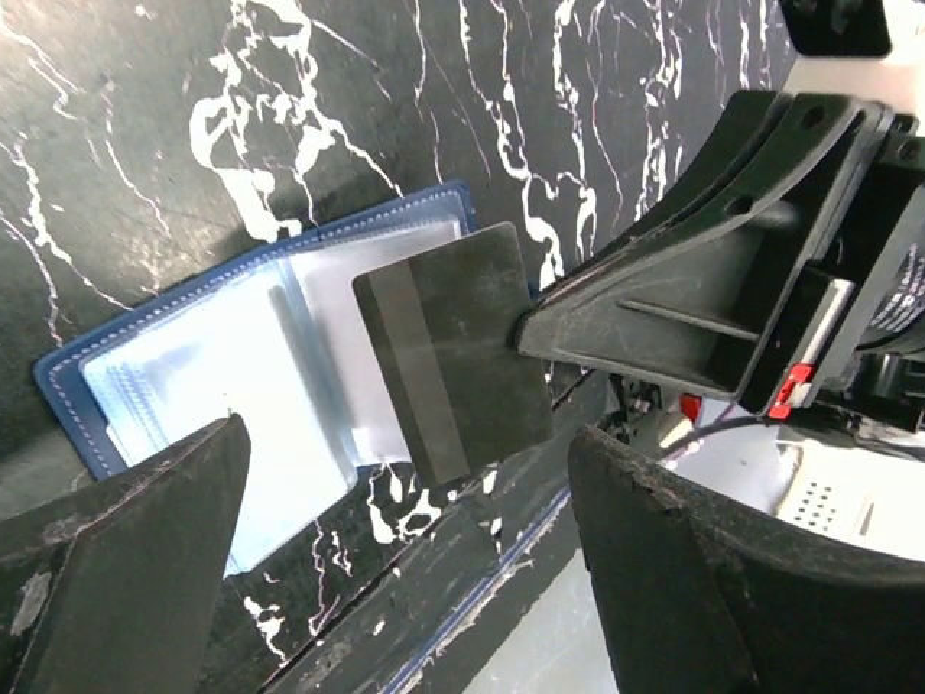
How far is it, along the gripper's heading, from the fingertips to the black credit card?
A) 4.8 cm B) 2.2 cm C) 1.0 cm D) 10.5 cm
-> A
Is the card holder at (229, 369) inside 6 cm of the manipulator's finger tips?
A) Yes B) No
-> B
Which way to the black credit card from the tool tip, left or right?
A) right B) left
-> A
